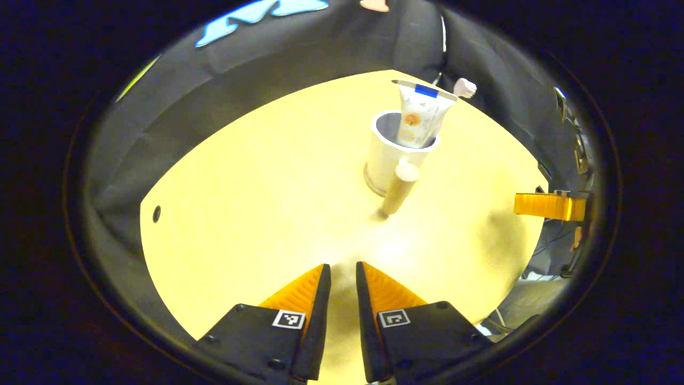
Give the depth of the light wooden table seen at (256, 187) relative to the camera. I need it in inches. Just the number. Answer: 9.8
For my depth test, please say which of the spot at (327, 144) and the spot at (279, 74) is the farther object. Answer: spot at (279, 74)
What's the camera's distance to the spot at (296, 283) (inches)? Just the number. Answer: 3.6
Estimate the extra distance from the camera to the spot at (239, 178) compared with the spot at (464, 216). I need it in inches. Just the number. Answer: 2.4
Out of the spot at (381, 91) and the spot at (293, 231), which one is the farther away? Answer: spot at (381, 91)
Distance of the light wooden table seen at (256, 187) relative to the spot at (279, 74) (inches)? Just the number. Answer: 15.0
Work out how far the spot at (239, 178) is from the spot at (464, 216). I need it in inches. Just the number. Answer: 14.7
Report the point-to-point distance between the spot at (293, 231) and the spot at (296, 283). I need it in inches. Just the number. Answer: 4.8
